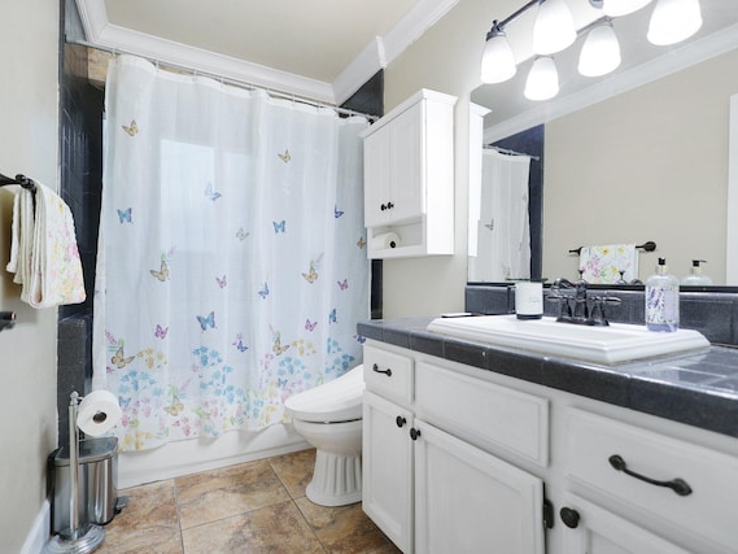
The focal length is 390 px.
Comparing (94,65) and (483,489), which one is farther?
(94,65)

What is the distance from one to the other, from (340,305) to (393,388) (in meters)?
1.14

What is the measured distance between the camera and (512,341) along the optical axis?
952 millimetres

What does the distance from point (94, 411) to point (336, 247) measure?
145 centimetres

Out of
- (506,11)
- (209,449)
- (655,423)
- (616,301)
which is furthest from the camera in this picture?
(209,449)

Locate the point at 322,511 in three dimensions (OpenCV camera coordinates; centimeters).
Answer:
(-21, 105, 173)

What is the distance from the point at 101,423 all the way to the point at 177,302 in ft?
2.07

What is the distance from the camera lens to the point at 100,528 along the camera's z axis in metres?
1.58

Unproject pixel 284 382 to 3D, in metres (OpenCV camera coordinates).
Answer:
(-0.49, 0.61, 2.26)

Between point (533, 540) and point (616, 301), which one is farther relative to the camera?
point (616, 301)

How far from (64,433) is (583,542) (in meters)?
2.00

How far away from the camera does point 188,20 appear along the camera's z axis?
2132 mm

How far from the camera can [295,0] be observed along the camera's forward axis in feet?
6.56

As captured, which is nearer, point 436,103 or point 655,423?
point 655,423

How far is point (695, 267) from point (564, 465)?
0.70 m

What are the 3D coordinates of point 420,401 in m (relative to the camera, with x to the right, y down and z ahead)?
(0.16, 0.39, 1.21)

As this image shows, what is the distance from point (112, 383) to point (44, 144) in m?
1.09

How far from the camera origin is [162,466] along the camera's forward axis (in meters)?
2.00

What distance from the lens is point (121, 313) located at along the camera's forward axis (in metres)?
1.87

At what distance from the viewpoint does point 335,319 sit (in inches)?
94.7

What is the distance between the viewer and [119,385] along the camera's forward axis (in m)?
1.88

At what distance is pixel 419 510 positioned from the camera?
1.21 m

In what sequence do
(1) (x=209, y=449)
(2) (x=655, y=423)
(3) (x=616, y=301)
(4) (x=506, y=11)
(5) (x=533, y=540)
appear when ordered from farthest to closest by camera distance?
(1) (x=209, y=449)
(4) (x=506, y=11)
(3) (x=616, y=301)
(5) (x=533, y=540)
(2) (x=655, y=423)
